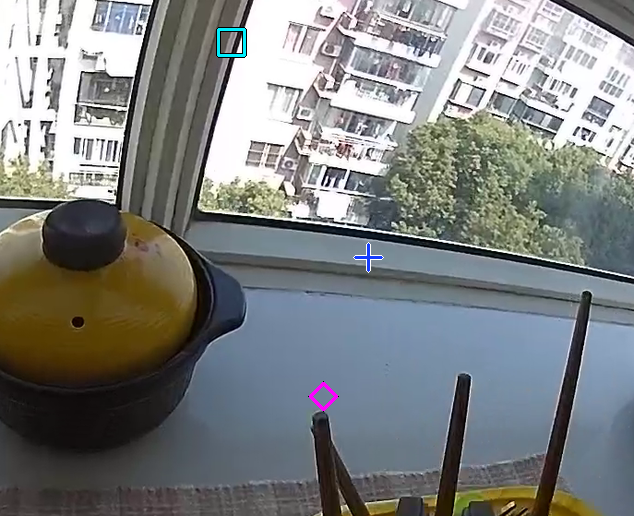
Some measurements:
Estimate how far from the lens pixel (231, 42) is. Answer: Approx. 40.4 cm
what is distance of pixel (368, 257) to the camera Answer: Approx. 54.9 cm
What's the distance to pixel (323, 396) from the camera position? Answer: Approx. 40.7 cm
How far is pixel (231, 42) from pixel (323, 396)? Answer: Approx. 27.3 cm
